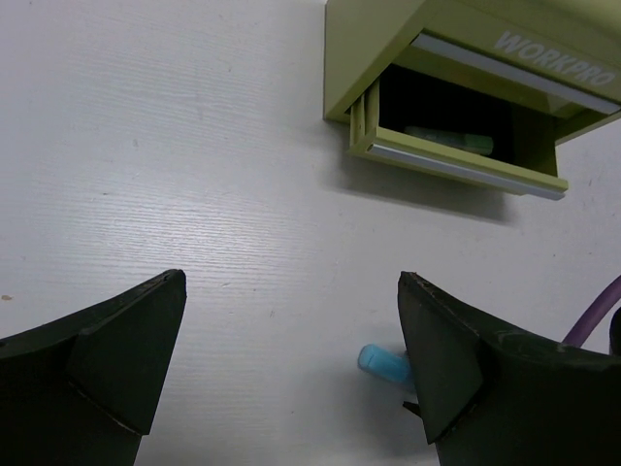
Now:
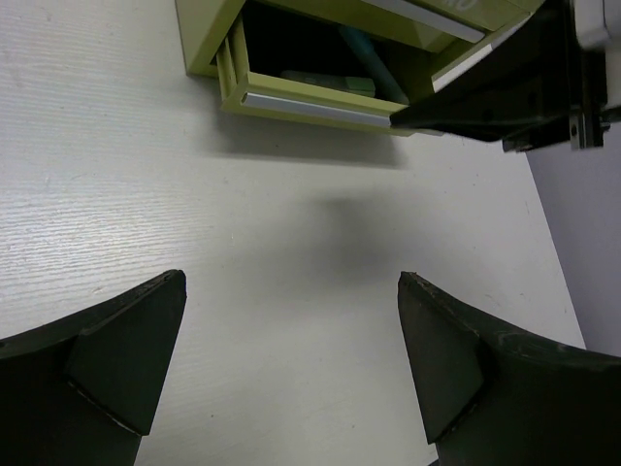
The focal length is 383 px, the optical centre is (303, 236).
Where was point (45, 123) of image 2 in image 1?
[212, 149]
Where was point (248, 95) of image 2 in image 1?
[374, 146]
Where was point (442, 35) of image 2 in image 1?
[571, 104]
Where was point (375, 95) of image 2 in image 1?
[492, 154]
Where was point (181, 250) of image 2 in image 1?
[294, 266]
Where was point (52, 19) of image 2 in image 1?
[232, 71]
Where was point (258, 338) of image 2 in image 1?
[343, 356]
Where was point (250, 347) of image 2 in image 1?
[335, 362]
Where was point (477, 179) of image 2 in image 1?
[595, 248]
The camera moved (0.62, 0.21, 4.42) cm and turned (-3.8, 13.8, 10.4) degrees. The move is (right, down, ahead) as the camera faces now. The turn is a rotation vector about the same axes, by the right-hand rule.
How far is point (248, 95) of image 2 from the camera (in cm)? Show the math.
Match in image 1: (374, 146)
Lens distortion: small
Corrected for the turn = (374, 146) rotated by (3.8, -13.8, -10.4) degrees = (262, 117)
Disparity in y = 117 - 95 = 22 px
Pixels from centre = 117 - 236 = -119 px
Depth = (focal length * move down - pixels from centre * move ahead) / disparity = (383 * 0.21 - (-119) * 4.42) / 22 = (80.43 - (-525.98)) / 22 = 606.41 / 22 = 27.6 cm
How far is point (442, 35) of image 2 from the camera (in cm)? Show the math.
Match in image 1: (571, 104)
Lens distortion: small
Corrected for the turn = (571, 104) rotated by (3.8, -13.8, -10.4) degrees = (430, 58)
Disparity in y = 58 - 35 = 23 px
Pixels from centre = 58 - 236 = -178 px
Depth = (focal length * move down - pixels from centre * move ahead) / disparity = (383 * 0.21 - (-178) * 4.42) / 23 = (80.43 - (-786.76)) / 23 = 867.19 / 23 = 37.7 cm
